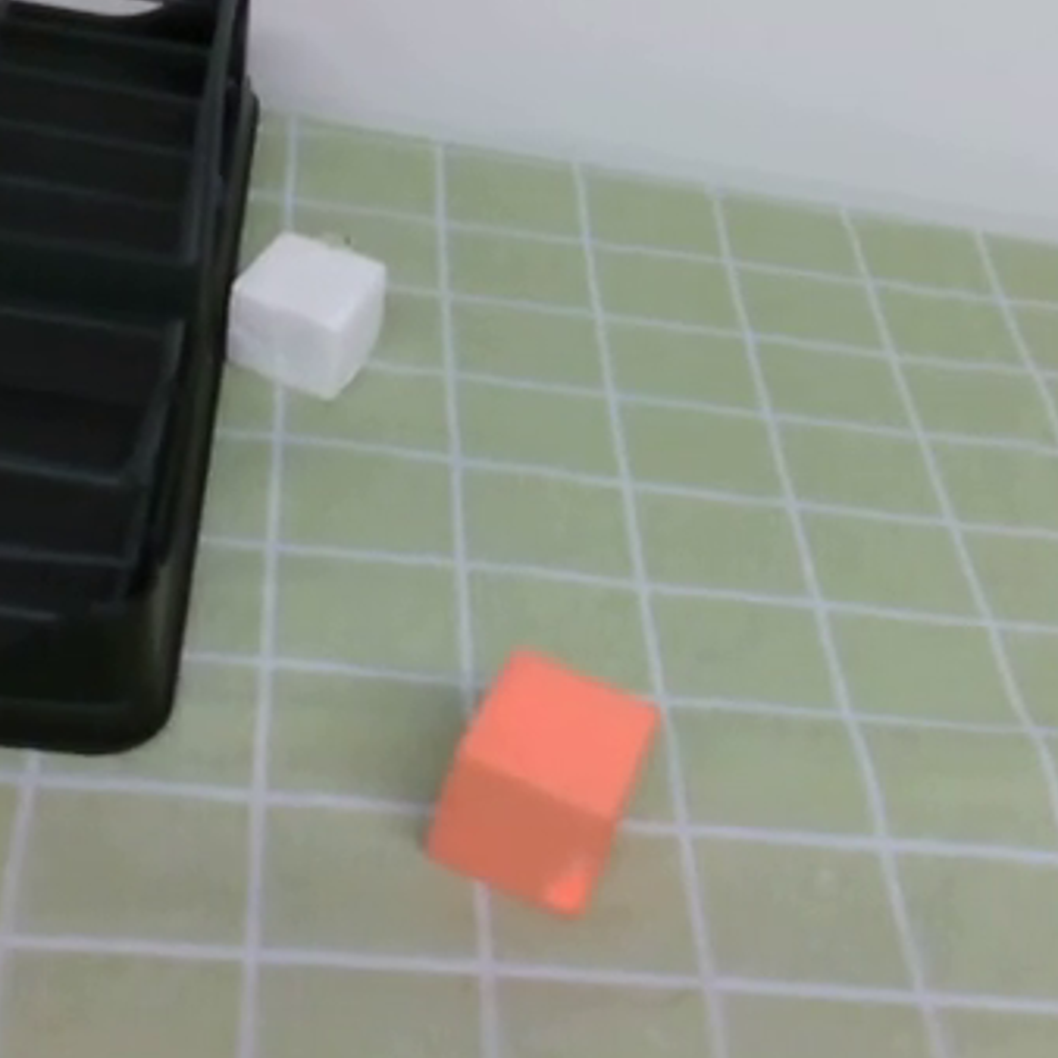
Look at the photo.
[request] Is the small white cube @ [305, 314] over 2.6 centimetres wide? Write 1 for yes and 0 for no.
[reply] 1
[request] Quick one: the orange cube @ [549, 755] narrower than 6 centimetres? Write 1 for yes and 0 for no.
[reply] 1
[request] State which way the small white cube @ [305, 314] must move sideways for it to be horizontally centred in the photo.
[reply] Right.
[request] Which way across the photo must the orange cube @ [549, 755] be dragged so that it reaches the small white cube @ [305, 314]? Answer right or left.
[reply] Left.
[request] In image coordinates, must the small white cube @ [305, 314] move up or down to reach the orange cube @ [549, 755]?
[reply] Down.
